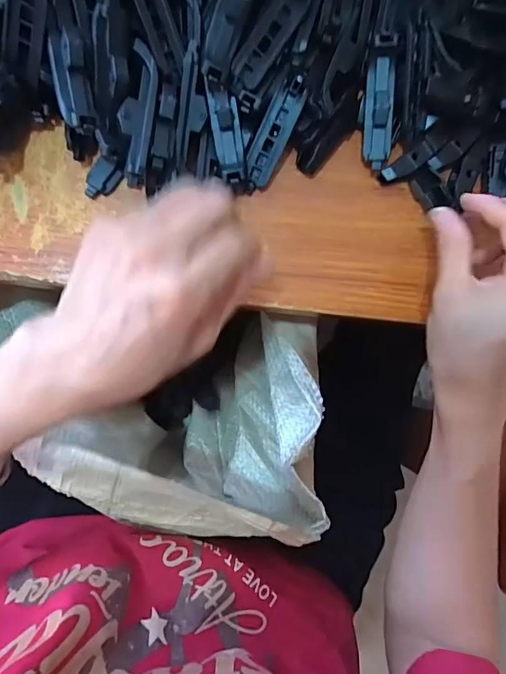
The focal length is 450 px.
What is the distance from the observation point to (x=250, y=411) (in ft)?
1.415

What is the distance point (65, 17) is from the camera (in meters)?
0.231

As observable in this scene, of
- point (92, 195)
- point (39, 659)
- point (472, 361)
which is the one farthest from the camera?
point (92, 195)

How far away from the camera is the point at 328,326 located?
575 millimetres

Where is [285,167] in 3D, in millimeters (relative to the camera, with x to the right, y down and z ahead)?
(22, -114, 298)

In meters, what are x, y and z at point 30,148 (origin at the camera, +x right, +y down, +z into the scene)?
(-0.140, -0.119, 0.281)

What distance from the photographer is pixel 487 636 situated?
0.292 m

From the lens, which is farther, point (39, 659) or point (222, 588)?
point (222, 588)

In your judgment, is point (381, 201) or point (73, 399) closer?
point (73, 399)

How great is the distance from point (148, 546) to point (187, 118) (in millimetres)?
268

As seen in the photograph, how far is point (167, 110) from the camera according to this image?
0.819 ft

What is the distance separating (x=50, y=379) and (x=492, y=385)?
23.0 cm

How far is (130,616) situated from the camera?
10.22 inches

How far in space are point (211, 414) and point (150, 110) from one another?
290mm

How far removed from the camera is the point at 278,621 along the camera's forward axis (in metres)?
0.326

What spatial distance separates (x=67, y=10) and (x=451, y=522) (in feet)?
1.201

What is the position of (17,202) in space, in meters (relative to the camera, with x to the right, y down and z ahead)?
(-0.148, -0.085, 0.280)

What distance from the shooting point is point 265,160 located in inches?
11.27

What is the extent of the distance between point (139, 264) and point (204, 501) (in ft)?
0.612

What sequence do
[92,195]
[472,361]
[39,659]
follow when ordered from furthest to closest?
[92,195] > [472,361] > [39,659]

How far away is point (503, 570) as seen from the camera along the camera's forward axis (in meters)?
0.336

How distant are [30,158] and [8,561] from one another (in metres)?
0.267
